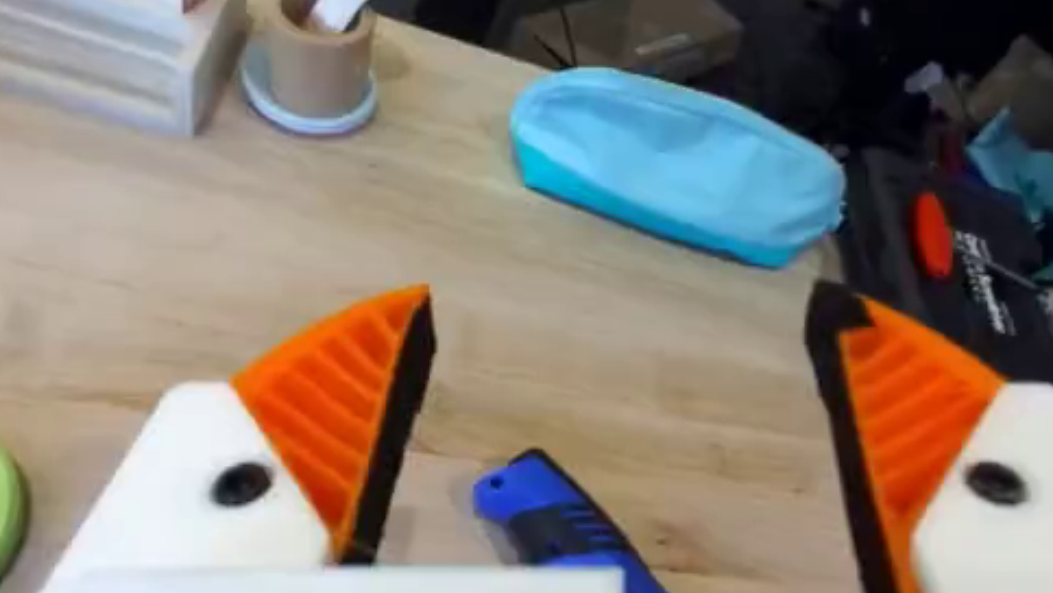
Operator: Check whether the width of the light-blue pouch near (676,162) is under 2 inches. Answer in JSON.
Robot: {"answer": false}
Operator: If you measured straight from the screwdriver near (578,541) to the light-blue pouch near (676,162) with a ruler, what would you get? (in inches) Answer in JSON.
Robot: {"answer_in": 10.1}
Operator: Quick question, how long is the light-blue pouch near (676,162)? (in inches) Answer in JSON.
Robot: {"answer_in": 9.4}
